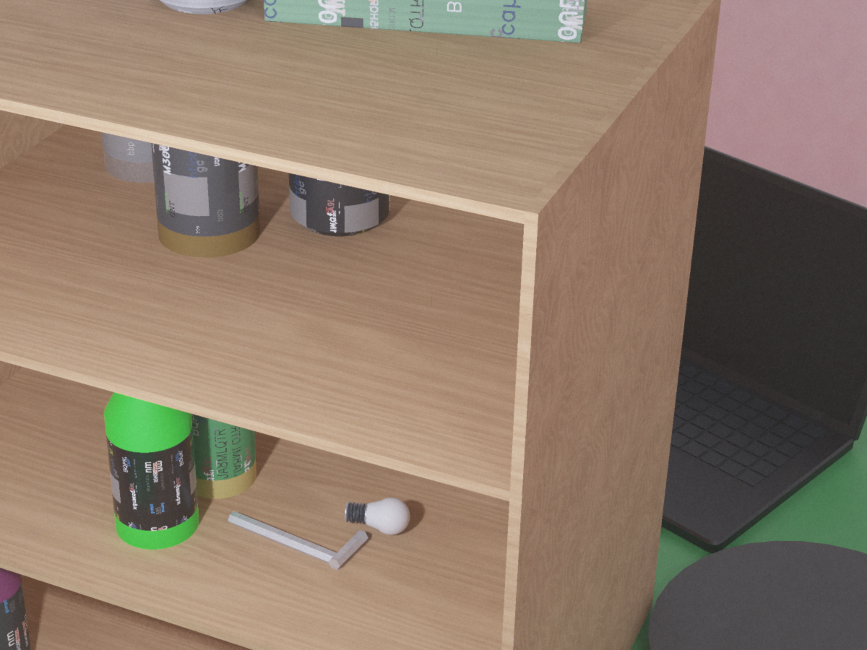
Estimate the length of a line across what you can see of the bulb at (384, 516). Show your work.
Real span: about 4.1 cm
Endpoints: (344, 516), (409, 516)
Span in the image = 409 - 344 = 65 px
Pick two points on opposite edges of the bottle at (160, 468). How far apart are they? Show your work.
Real span: about 5.2 cm
Endpoints: (110, 472), (194, 466)
Span in the image = sqrt((194 - 110)^2 + (472 - 466)^2) = 84 px
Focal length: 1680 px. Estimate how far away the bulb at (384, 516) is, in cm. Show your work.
Depth = focal length * real span / span in the image = 1680 * 4.1 / 65 = 106.0 cm
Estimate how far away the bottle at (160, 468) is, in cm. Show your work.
Depth = focal length * real span / span in the image = 1680 * 5.2 / 84 = 104.0 cm
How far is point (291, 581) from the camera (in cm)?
103.8
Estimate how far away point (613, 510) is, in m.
1.067
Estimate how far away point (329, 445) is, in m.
0.891
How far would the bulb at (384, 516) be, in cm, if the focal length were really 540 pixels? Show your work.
Depth = focal length * real span / span in the image = 540 * 4.1 / 65 = 34.1 cm
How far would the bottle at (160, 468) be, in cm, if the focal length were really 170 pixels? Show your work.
Depth = focal length * real span / span in the image = 170 * 5.2 / 84 = 10.5 cm
